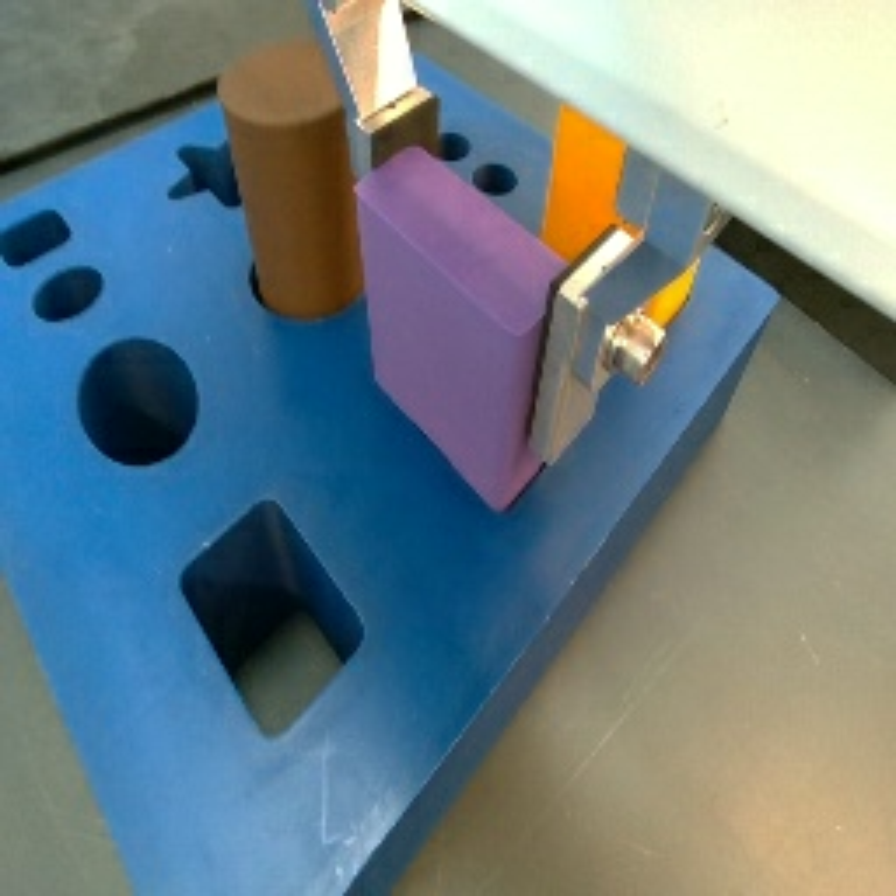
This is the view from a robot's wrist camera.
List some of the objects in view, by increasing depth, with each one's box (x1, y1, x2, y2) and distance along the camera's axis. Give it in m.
1. brown cylinder: [217, 38, 360, 318], 0.143 m
2. blue board with holes: [0, 63, 774, 896], 0.181 m

